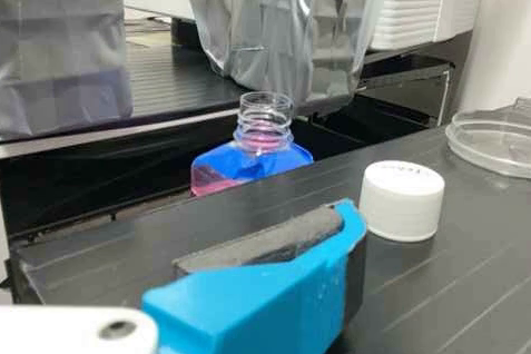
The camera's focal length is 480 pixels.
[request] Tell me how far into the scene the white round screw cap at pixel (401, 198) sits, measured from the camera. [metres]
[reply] ~0.224m.
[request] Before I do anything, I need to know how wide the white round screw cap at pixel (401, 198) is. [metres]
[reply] ~0.039m.
